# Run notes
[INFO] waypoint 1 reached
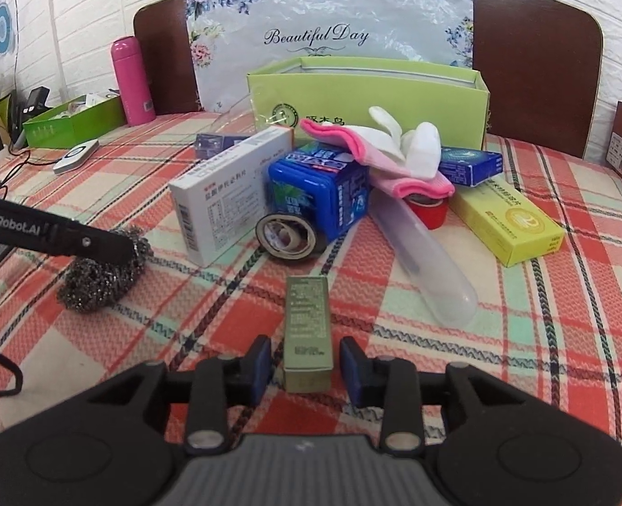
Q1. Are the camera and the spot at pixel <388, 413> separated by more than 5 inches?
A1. No.

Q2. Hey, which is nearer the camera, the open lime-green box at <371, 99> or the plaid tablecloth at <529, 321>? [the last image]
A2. plaid tablecloth

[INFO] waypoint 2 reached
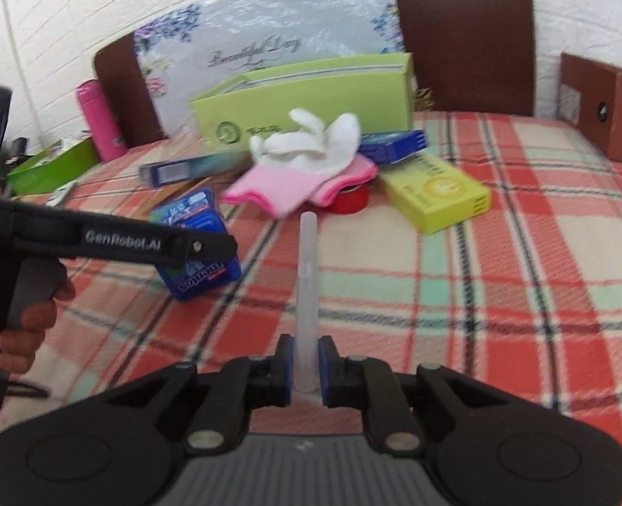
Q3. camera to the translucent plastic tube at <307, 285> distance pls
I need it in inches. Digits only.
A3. 6.3

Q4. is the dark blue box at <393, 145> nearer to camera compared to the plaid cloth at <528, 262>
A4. No.

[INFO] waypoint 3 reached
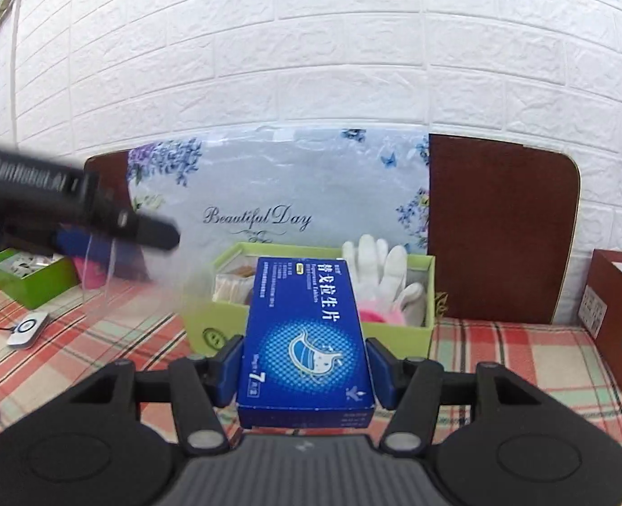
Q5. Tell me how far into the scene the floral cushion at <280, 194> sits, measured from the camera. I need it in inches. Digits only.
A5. 17.9

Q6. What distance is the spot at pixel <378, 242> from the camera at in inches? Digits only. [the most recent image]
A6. 16.4

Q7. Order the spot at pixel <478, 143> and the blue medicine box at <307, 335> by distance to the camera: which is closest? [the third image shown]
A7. blue medicine box at <307, 335>

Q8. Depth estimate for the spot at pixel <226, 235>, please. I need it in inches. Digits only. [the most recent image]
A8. 19.8

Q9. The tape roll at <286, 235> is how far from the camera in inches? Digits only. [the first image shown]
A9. 9.0

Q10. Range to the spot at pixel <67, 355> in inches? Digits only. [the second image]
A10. 7.9

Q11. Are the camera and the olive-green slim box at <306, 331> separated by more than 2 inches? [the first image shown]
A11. Yes.

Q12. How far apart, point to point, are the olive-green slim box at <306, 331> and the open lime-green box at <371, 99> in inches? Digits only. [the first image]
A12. 11.1

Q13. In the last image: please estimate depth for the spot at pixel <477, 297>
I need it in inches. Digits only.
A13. 16.5

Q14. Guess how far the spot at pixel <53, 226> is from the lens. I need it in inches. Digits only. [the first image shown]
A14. 4.7

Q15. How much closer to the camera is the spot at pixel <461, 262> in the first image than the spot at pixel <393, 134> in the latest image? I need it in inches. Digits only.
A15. 6.5

